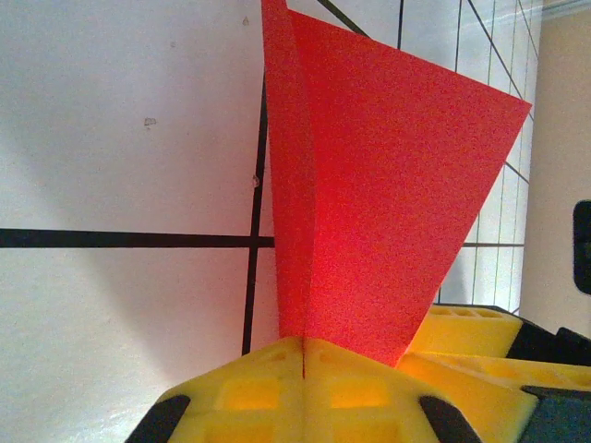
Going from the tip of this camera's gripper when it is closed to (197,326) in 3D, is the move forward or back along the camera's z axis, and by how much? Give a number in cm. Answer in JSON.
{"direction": "forward", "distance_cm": 1.8}

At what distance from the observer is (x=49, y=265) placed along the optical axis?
80mm

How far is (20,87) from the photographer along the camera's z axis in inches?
2.94

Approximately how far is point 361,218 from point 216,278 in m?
0.052

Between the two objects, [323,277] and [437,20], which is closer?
[323,277]

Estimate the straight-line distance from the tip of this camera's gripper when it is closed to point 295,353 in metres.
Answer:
0.014

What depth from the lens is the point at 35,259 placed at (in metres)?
0.078

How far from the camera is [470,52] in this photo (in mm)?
307

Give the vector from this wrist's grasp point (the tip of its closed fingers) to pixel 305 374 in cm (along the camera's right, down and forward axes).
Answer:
(0.1, -0.5, -2.2)

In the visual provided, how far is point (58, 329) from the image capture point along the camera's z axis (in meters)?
0.083

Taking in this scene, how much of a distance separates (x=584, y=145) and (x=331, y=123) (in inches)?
26.06

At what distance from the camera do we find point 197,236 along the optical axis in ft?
0.360

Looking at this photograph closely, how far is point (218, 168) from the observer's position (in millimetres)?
114

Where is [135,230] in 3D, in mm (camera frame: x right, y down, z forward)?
(-41, 2, 95)

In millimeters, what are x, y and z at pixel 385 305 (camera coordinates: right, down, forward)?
(32, 29, 129)

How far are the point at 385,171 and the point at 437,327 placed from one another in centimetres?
8.2

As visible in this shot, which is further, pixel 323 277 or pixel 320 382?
pixel 323 277

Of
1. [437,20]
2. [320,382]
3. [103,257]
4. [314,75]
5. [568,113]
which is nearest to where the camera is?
[320,382]

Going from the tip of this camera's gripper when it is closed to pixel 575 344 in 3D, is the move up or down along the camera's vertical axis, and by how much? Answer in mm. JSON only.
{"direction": "down", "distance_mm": 18}

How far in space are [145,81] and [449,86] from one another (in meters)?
0.096

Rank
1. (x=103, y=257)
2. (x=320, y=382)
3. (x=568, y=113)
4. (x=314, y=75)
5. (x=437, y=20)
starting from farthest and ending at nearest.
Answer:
(x=568, y=113) → (x=437, y=20) → (x=314, y=75) → (x=103, y=257) → (x=320, y=382)

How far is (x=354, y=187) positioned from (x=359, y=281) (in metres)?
0.032

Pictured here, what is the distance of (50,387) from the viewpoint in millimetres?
82

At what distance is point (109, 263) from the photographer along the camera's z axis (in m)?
0.090

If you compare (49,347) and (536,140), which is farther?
(536,140)

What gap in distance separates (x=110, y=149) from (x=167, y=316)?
0.048m

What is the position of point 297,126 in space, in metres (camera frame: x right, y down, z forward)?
(0.001, -0.029, 0.109)
